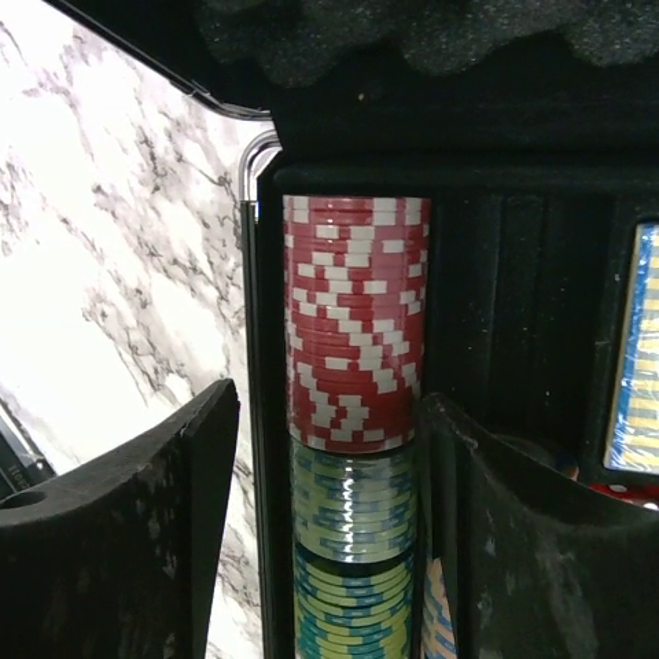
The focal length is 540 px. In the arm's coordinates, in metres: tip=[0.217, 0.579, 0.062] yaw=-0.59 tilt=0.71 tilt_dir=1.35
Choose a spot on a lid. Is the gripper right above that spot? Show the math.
Lid: pixel (365, 76)
Where the gripper would land: (329, 403)
Error right in the image ≈ 0.012 m
Error up in the image ≈ 0.083 m
Image right, in the arm's axes = (cos(yaw), sin(yaw)) = (cos(-0.59), sin(-0.59)) = (0.831, -0.556)
Image up, in the arm's axes = (-sin(yaw), cos(yaw)) = (0.556, 0.831)
Move = error right * image right + error up * image up = 0.012 * (0.831, -0.556) + 0.083 * (0.556, 0.831) = (0.056, 0.062) m
Target = tip + move = (0.217, 0.579) + (0.056, 0.062) = (0.273, 0.641) m
Length of the move = sqrt(0.056^2 + 0.062^2) = 0.084 m
Lined up (within 0.02 m)? 0.084 >= 0.02, so no
